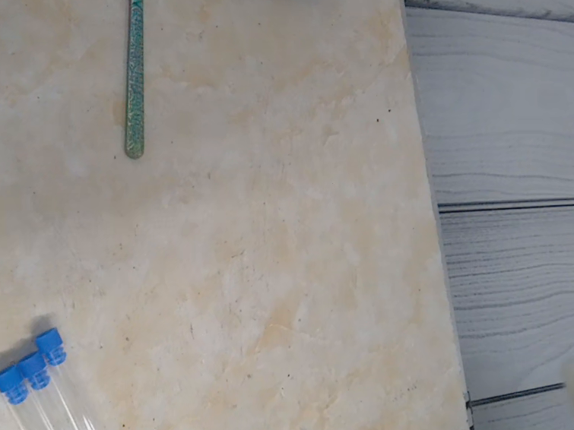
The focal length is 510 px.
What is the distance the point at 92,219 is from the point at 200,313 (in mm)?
108

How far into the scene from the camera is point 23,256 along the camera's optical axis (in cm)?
29.7

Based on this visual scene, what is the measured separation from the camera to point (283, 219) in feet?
1.523

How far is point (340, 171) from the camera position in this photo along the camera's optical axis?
0.526 meters

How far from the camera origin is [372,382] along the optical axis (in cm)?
51.8

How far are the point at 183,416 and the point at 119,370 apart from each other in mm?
64

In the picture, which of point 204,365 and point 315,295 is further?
point 315,295

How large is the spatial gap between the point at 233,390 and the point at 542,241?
0.415 m

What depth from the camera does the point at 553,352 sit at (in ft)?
2.184

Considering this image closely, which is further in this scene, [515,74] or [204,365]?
[515,74]

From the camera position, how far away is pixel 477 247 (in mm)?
673

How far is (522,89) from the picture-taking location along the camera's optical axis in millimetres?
633

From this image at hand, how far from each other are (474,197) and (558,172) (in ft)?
0.257

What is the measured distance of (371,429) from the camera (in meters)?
0.506

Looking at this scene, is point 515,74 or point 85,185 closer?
point 85,185

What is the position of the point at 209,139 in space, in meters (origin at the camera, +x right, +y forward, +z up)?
(-0.064, 0.419, 0.054)

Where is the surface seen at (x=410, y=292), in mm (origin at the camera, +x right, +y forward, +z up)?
(123, 579, -82)
